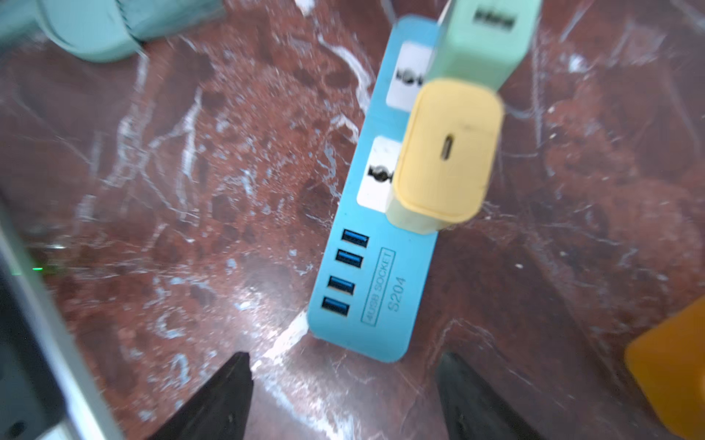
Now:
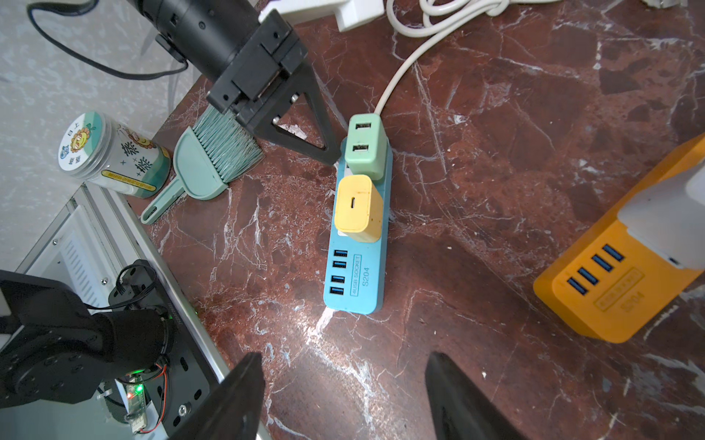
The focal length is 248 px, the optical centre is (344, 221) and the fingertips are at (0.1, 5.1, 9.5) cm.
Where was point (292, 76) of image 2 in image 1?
out of view
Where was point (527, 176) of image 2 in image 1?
[654, 188]
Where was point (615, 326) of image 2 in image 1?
out of view
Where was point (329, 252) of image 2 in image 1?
[334, 230]
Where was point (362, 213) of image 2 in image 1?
[467, 179]
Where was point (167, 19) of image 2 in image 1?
out of view
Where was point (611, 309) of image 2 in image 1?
out of view
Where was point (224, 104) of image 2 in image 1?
out of view
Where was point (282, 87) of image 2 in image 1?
out of view
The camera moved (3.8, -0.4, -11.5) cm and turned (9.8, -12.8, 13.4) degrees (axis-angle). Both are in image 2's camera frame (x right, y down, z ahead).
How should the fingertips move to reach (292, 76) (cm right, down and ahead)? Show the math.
Match in image 1: out of view, so can't triangulate
Depth by eye ≈ 17.8 cm
Right of the camera ≈ -3.7 cm
Down from the camera ≈ -9.7 cm
Offset = (right, down, depth) - fingertips = (-3.7, -9.7, 17.8) - (0.1, 5.1, 9.5) = (-3.8, -14.8, 8.3) cm
Is that point where the fingertips would close? no
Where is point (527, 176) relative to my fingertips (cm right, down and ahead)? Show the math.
Match in image 1: (654, 188)
Lens distortion: small
Corrected for the turn = (654, 188) rotated by (-9.8, 12.8, -13.4) degrees = (813, 122)
Disparity in x = 813 - 527 = 286 px
Pixels from centre = 813 - 344 = 469 px
Depth = (focal length × move right - pixels from centre × move ahead) / disparity = (248 × 3.8 - 469 × (-11.5)) / 286 = (942.4 - (-5393.5)) / 286 = 6335.9 / 286 = 22.2 cm
Right of the camera ≈ 16.5 cm
Down from the camera ≈ -3.7 cm
Offset = (right, down, depth) - fingertips = (16.5, -3.7, 22.2) - (0.1, 5.1, 9.5) = (16.4, -8.8, 12.7) cm
Is that point where the fingertips would close? no
